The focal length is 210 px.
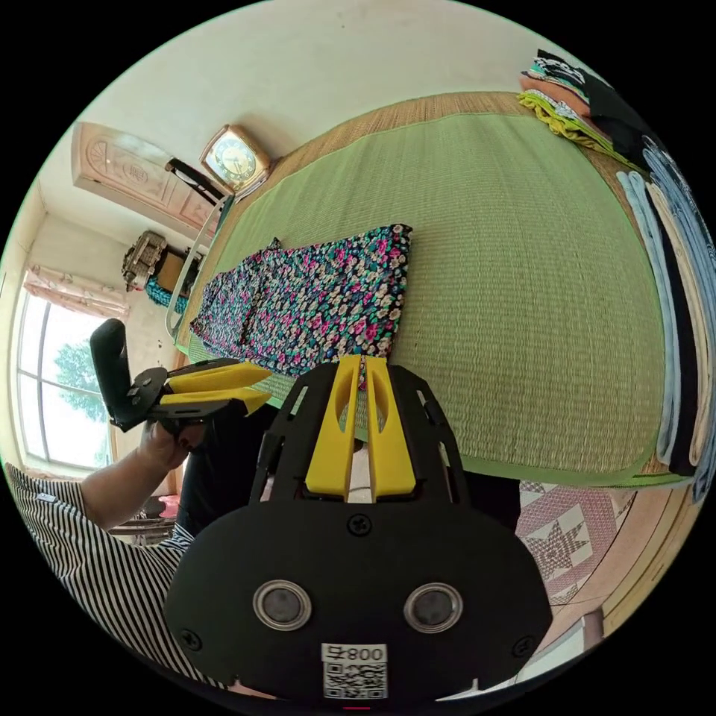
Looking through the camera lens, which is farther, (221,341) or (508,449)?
(221,341)

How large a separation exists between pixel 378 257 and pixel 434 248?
7.7 centimetres

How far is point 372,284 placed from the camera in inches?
10.16

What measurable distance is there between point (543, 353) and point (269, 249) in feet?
1.741

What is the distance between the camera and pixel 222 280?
52.4 centimetres

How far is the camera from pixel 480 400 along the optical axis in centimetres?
19.0

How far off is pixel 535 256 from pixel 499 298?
0.079m

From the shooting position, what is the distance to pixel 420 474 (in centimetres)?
6.2

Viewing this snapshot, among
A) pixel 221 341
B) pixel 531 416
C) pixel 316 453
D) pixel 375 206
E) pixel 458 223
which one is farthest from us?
pixel 221 341

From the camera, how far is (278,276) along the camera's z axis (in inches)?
14.85

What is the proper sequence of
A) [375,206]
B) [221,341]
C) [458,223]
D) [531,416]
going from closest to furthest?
[531,416]
[458,223]
[375,206]
[221,341]

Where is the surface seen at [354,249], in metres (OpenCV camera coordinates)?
(-0.011, -0.169, 0.281)

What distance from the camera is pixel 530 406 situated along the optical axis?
0.533ft

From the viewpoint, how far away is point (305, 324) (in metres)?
0.306

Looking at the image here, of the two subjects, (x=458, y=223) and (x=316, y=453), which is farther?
(x=458, y=223)

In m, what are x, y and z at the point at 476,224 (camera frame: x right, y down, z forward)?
(0.155, -0.188, 0.218)

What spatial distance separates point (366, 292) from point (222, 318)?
464 mm

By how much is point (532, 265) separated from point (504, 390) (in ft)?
0.497

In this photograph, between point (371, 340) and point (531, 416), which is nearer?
point (531, 416)

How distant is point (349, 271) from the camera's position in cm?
28.7

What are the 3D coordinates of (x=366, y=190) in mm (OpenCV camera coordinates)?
(10, -348, 334)

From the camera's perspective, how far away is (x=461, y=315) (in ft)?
0.704

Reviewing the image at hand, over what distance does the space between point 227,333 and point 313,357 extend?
0.320 m
